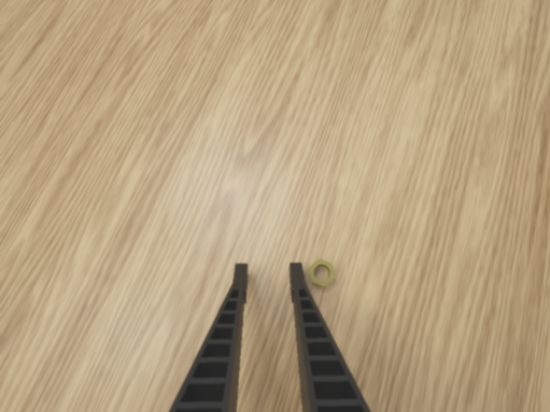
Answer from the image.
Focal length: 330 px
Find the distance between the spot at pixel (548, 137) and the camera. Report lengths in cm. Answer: The camera is separated from the spot at pixel (548, 137) by 19.3 cm.
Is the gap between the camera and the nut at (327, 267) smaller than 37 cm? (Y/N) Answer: Y
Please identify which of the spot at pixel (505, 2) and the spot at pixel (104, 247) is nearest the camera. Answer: When the spot at pixel (505, 2) and the spot at pixel (104, 247) are compared by distance to the camera, the closer is the spot at pixel (104, 247).
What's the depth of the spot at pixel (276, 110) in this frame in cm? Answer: As far as I can tell, the spot at pixel (276, 110) is 21.2 cm from the camera.
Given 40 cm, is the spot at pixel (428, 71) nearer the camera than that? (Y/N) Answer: Y
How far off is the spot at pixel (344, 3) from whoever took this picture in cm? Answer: In camera coordinates, the spot at pixel (344, 3) has a depth of 23.6 cm.
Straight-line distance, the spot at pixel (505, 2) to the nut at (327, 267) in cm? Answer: distance from the spot at pixel (505, 2) to the nut at (327, 267) is roughly 22.6 cm
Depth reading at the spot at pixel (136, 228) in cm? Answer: The depth of the spot at pixel (136, 228) is 19.2 cm.
